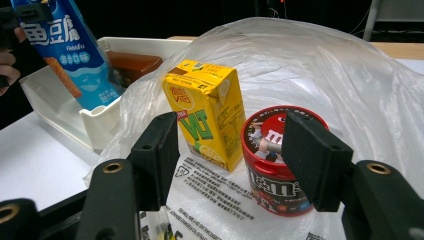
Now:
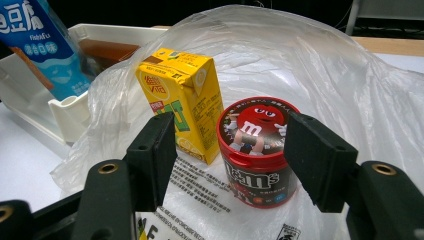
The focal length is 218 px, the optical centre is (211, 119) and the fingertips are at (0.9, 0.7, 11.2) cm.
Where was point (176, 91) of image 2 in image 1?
[201, 100]
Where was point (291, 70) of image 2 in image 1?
[312, 78]
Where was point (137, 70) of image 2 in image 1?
[163, 81]
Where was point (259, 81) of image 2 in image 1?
[279, 89]
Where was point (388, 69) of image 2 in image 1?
[415, 77]
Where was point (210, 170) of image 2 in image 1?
[232, 177]
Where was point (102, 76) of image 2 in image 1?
[132, 87]
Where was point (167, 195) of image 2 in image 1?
[190, 202]
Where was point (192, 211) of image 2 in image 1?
[216, 218]
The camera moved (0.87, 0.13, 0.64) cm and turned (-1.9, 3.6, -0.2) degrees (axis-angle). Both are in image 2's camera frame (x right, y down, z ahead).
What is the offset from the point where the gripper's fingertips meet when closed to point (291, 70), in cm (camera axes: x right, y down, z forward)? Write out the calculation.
Same point in image 1: (312, 78)
Lens distortion: small
Without the rotation = (312, 78) rotated by (1.9, -3.6, 0.2) degrees = (297, 72)
Disparity in x = 297 - 291 = 6 px, too small to triangulate
Estimated depth ~ 22.9 cm
Right of the camera = (x - centre x) * depth / focal length = (291 - 211) * 22.9 / 218 = 8.4 cm
Down from the camera = (y - centre y) * depth / focal length = (70 - 119) * 22.9 / 218 = -5.1 cm
From the fingertips = (right, down, depth) - fingertips = (8.4, -5.1, 22.9) - (0.9, 0.7, 11.2) = (7.5, -5.8, 11.7) cm
Between the fingers? no
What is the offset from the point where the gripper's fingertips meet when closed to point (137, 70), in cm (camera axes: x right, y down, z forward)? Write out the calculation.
Same point in image 1: (163, 81)
Lens distortion: small, but the point shifts too little to triangulate reliably
Estimated depth ~ 19.3 cm
Right of the camera = (x - centre x) * depth / focal length = (137 - 211) * 19.3 / 218 = -6.6 cm
Down from the camera = (y - centre y) * depth / focal length = (70 - 119) * 19.3 / 218 = -4.3 cm
From the fingertips = (right, down, depth) - fingertips = (-6.6, -4.3, 19.3) - (0.9, 0.7, 11.2) = (-7.5, -5.0, 8.1) cm
Between the fingers? no
